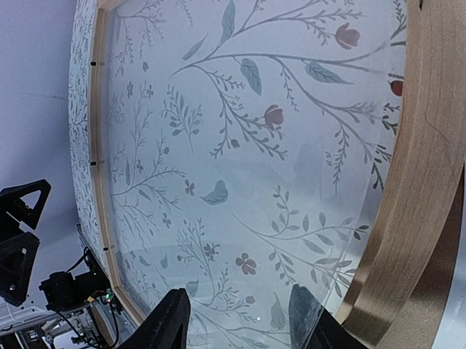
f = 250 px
By how much, and which way, is the wood strip @ (429,153) off to the side of the gripper? Roughly is fine.
=> Around 2 inches to the right.
Say the depth of the wood strip @ (429,153). Roughly is fine.
=> I'd estimate 2 inches.
